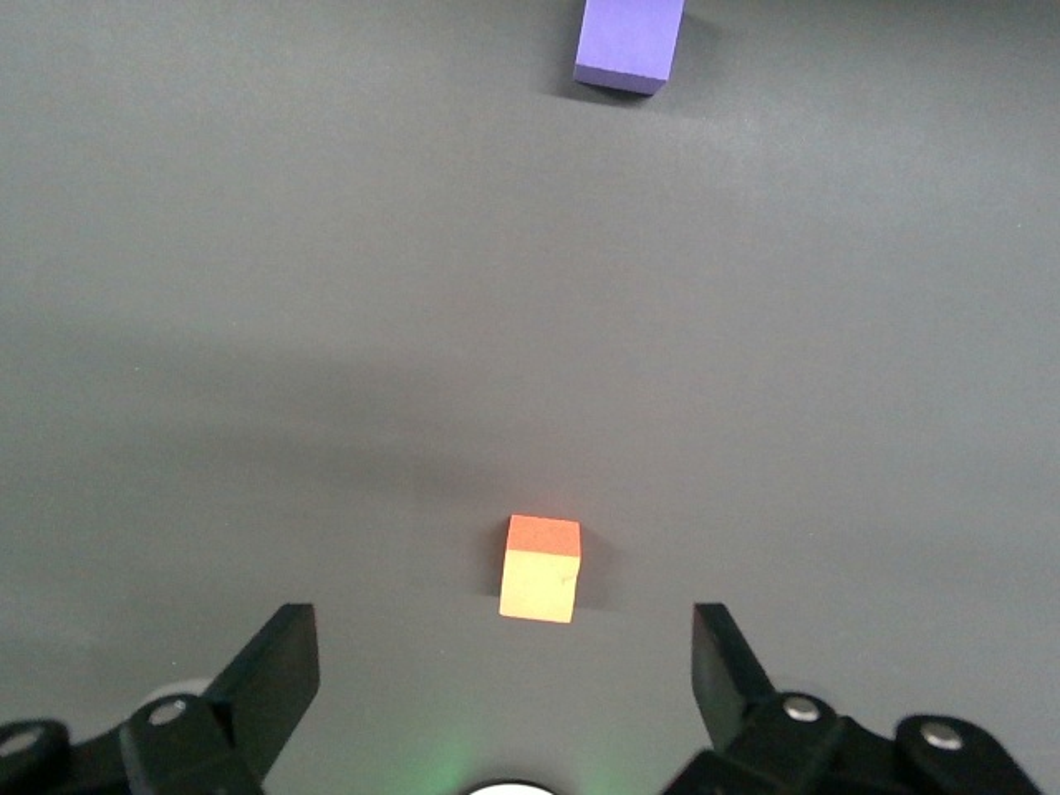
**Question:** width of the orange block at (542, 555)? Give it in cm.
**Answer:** 5.9 centimeters

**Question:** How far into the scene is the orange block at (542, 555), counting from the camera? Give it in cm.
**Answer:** 51.4 centimeters

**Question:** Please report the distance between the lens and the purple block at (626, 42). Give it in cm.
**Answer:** 41.4 centimeters

